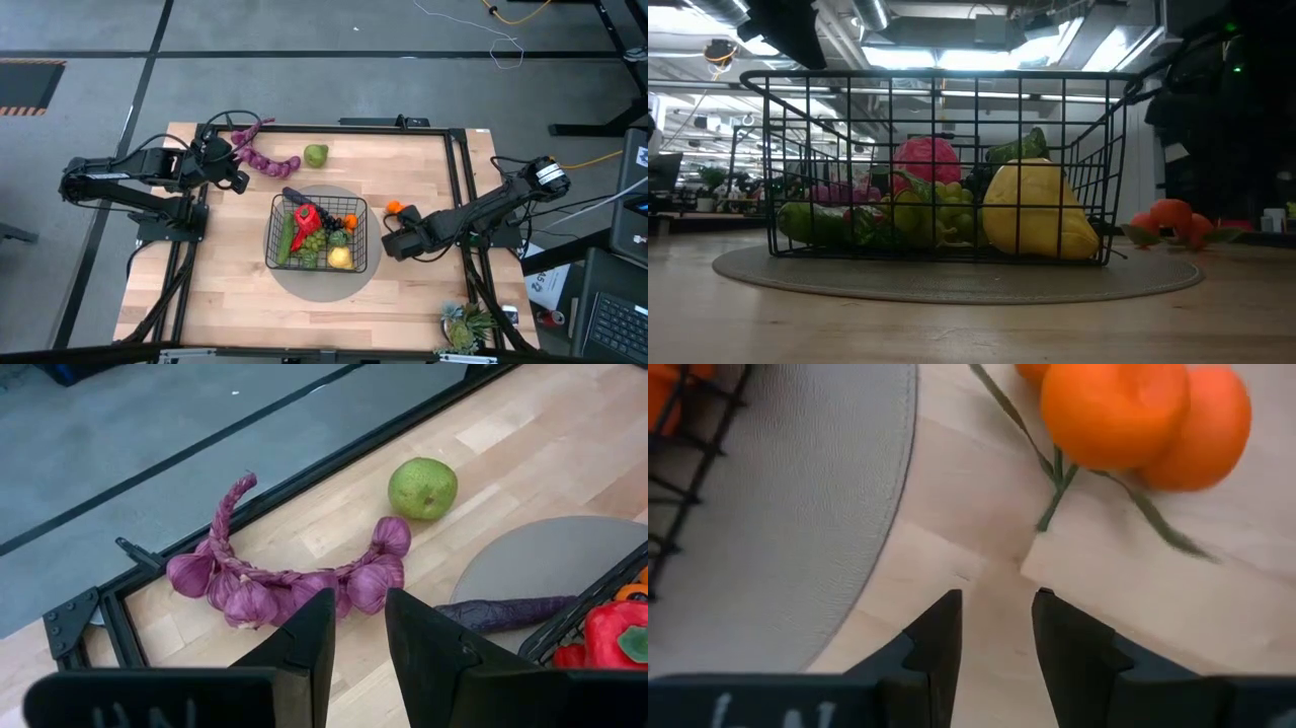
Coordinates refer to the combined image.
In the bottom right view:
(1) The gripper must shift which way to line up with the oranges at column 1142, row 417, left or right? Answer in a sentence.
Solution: Relative to my fingers, the oranges at column 1142, row 417 is on my right.
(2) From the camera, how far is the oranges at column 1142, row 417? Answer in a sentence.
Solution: From where the picture was taken, the oranges at column 1142, row 417 is about 91 mm away.
